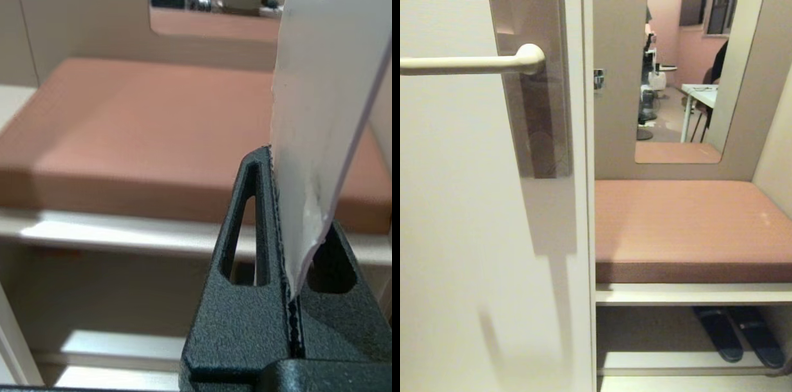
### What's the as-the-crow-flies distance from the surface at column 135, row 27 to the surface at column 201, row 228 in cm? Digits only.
52

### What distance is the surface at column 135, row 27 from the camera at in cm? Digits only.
94

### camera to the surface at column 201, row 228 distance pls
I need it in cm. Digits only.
70

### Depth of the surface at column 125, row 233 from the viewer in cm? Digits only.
69

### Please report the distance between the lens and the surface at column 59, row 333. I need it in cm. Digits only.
95

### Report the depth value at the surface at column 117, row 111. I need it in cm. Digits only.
79

